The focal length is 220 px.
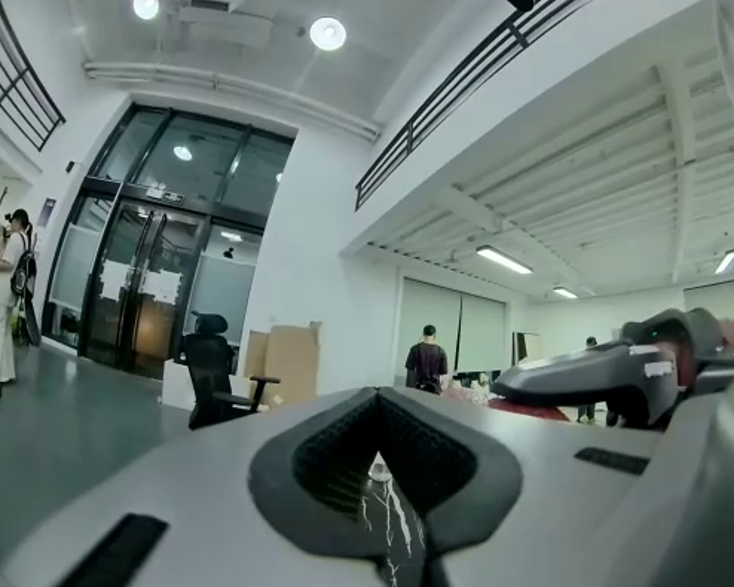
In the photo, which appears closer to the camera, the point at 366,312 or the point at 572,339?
the point at 366,312

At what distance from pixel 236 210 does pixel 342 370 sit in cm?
302.7

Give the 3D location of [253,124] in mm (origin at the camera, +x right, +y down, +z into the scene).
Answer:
(-2169, -3151, 3321)

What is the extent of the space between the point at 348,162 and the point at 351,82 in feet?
4.809

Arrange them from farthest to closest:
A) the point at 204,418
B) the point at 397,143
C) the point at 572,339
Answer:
1. the point at 572,339
2. the point at 397,143
3. the point at 204,418

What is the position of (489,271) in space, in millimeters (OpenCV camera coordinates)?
(2473, -433, 4162)

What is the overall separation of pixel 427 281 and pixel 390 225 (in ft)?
6.805

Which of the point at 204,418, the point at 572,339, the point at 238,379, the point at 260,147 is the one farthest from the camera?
the point at 572,339

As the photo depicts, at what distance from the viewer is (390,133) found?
334.2 cm

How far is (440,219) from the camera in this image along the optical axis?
2602mm

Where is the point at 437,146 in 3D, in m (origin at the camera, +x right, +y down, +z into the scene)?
(0.548, -1.149, 1.500)

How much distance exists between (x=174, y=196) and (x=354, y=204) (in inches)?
117.31

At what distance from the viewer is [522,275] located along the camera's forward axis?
4.052 m

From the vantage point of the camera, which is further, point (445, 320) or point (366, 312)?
point (445, 320)

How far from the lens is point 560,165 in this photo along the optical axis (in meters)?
1.345

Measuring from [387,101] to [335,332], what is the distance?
404.4 centimetres

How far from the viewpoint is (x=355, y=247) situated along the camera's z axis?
321.0 centimetres

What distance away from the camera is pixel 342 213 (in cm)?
360.8

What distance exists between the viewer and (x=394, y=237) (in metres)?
3.323

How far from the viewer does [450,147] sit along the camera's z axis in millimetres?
1359

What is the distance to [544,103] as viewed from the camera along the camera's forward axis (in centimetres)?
75.7

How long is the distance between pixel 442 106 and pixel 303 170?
2.401 metres

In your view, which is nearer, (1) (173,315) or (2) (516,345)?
(1) (173,315)
